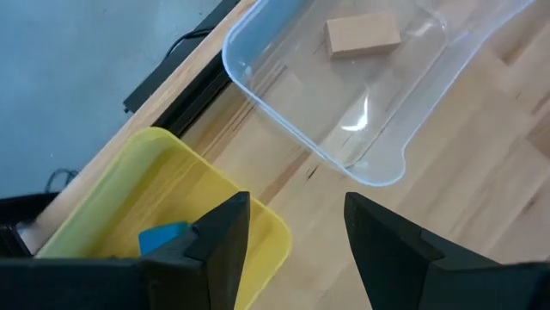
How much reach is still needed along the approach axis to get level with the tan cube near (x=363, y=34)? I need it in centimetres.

Around 15.9 centimetres to go.

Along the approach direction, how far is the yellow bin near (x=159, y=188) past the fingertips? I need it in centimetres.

Something like 11.9 centimetres.

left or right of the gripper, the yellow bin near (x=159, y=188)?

I'm going with left.

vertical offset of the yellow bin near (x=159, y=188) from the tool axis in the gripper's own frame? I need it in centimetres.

The gripper should go 5.1 centimetres down.

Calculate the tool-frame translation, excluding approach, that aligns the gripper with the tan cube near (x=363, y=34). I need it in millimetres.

Shift 63 millimetres right and 73 millimetres up.

